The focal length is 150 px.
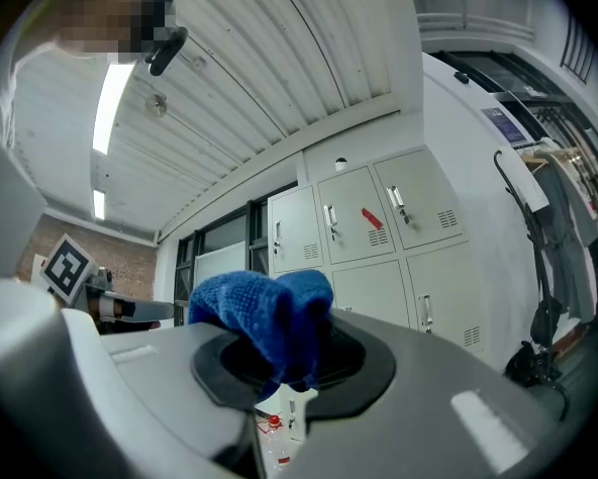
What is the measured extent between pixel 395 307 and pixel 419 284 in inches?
4.66

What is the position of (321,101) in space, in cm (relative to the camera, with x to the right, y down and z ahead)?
(22.7, -134.9, 117.1)

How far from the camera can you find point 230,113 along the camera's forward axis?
3.851ft

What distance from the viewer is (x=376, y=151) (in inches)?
43.62

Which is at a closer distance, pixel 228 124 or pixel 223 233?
pixel 228 124

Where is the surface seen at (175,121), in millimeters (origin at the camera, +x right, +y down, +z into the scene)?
(-1306, -1228, 1079)

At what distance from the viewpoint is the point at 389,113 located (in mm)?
1103

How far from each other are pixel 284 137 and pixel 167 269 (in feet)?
12.25

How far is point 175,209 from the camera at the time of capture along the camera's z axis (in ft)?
8.58

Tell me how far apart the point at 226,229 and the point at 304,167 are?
1.74 meters

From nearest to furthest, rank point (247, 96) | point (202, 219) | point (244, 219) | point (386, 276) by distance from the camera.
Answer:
point (386, 276)
point (247, 96)
point (244, 219)
point (202, 219)

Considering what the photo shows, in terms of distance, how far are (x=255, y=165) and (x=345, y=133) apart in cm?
112.7

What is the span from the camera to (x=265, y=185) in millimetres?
1892

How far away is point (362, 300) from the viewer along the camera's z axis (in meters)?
0.53

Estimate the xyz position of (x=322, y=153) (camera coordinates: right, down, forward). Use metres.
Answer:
(0.241, -0.868, 1.397)

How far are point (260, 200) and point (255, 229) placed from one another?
444 mm

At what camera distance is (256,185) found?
187.7 centimetres

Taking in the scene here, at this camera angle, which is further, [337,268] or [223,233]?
[223,233]

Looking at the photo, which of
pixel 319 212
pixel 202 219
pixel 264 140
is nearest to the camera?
pixel 319 212

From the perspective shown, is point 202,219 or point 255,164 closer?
point 255,164

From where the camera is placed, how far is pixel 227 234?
2406 millimetres

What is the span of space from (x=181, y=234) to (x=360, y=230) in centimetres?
397.0

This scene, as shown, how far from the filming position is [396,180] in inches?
22.27
